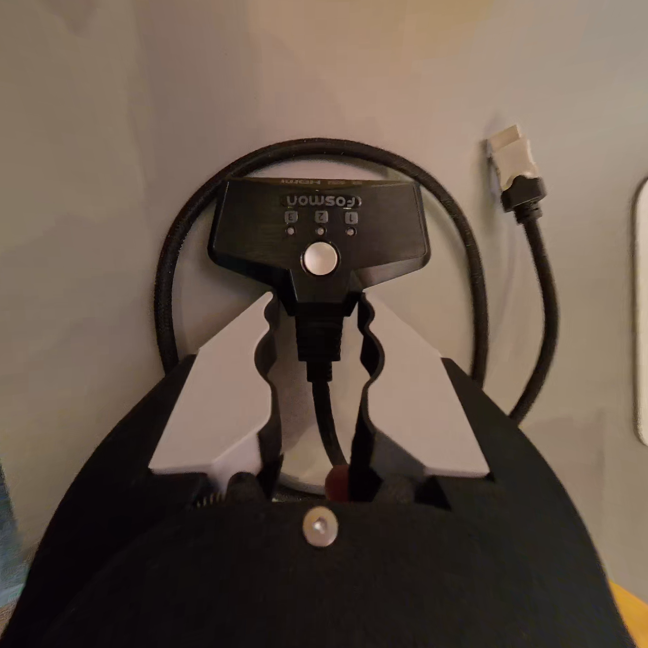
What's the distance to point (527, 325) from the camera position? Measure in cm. Point (527, 325) sits about 20.8 centimeters away.
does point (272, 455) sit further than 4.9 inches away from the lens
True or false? False
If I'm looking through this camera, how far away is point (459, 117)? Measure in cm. Somewhere near 17.8 centimeters.
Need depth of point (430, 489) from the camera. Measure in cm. Estimated at 6.3 centimeters.
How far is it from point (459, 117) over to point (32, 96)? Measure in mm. I get 211 millimeters.
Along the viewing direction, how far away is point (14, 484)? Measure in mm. Approximately 128 millimeters.
